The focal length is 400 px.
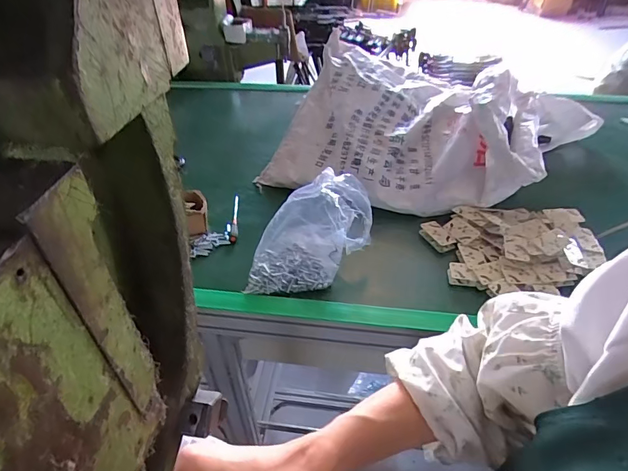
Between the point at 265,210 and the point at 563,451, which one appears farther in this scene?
the point at 265,210

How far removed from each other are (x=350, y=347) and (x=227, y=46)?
5.331 ft

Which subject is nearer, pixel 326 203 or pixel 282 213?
pixel 326 203

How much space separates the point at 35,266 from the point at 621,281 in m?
0.282

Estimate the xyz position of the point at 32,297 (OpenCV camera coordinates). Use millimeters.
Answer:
(-75, 17, 107)

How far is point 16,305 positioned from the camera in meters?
0.102

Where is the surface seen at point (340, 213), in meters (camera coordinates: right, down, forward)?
(0.045, -0.038, 0.690)

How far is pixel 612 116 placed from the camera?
1268mm

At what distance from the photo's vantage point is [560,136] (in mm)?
1142

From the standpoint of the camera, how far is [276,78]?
7.782 ft

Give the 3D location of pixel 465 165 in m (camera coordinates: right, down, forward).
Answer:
(0.368, -0.169, 0.982)

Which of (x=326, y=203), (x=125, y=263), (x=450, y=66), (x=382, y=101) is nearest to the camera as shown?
(x=125, y=263)

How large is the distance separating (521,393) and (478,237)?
576 millimetres

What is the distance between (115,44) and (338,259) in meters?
0.598

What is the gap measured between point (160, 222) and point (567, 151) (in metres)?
1.274

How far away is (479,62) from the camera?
2272 mm

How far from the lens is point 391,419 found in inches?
12.45

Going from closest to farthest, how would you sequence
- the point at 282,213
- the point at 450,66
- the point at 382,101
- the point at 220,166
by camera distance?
1. the point at 282,213
2. the point at 382,101
3. the point at 220,166
4. the point at 450,66

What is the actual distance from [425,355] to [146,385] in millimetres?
251

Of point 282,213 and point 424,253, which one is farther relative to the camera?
point 424,253

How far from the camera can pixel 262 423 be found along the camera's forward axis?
4.078 feet

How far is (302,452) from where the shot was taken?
0.282 m

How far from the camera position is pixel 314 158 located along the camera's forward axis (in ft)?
3.374
